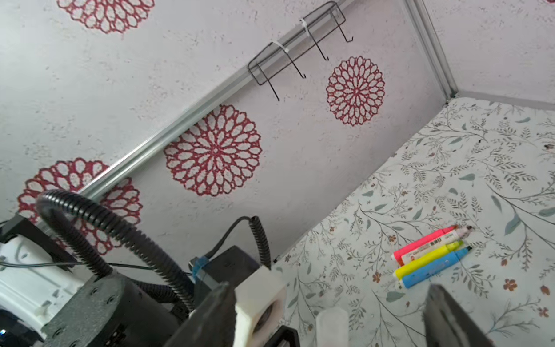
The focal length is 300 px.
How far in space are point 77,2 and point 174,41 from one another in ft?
0.536

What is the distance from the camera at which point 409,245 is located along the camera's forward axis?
1.662ft

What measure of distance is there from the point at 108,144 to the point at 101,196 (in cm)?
10.4

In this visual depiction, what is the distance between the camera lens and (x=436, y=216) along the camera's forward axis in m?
0.520

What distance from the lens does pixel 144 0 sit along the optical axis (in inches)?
23.34

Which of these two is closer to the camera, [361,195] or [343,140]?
[361,195]

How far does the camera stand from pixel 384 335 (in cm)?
45.6

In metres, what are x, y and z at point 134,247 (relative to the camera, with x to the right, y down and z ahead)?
(-0.077, 0.037, 0.191)

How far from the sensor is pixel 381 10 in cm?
67.9

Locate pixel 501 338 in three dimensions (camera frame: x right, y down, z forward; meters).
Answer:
(0.274, 0.188, 0.347)

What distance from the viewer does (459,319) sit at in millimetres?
74

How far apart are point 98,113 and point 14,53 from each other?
0.493 feet

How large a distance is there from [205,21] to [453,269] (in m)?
0.632

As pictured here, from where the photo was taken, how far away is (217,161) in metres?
0.727

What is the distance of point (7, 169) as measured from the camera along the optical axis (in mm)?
652

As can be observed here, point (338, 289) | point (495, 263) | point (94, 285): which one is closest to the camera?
point (94, 285)

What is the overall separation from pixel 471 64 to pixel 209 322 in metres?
0.807

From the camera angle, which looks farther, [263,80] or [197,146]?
[197,146]

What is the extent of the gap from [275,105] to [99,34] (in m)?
0.358

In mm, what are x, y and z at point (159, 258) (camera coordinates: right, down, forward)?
(-66, 45, 197)

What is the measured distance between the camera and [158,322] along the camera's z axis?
9.87 inches

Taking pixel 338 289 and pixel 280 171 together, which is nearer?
pixel 338 289

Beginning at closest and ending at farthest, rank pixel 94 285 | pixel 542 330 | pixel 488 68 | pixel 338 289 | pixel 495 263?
pixel 94 285 → pixel 542 330 → pixel 495 263 → pixel 338 289 → pixel 488 68
